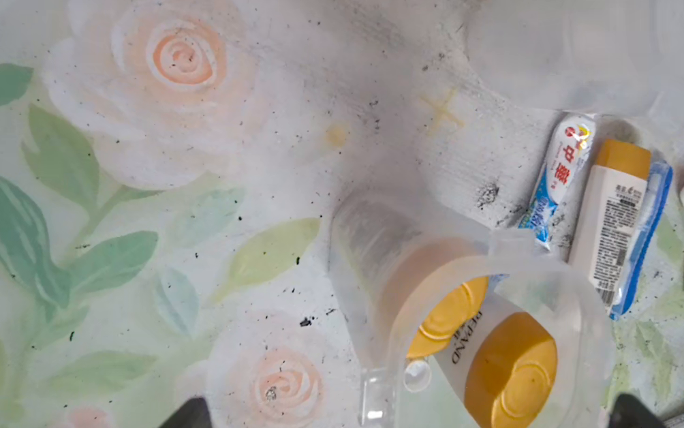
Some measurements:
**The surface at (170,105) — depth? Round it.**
Approx. 23 centimetres

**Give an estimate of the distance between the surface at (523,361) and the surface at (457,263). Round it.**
Approx. 5 centimetres

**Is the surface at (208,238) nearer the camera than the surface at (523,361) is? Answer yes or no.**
No

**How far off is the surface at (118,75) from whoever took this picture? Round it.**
Approx. 23 centimetres

